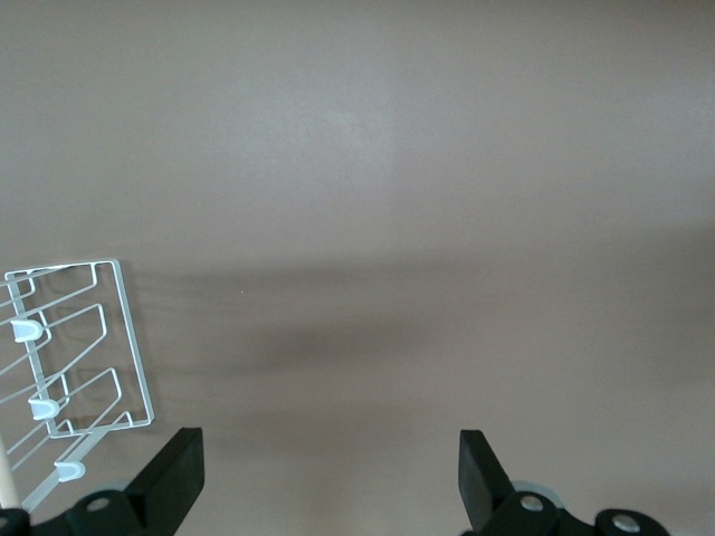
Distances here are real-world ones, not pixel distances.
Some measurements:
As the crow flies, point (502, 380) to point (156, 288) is 48.7 cm.
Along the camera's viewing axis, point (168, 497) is 12.4 cm out.
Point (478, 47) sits 52.6 cm from the camera.
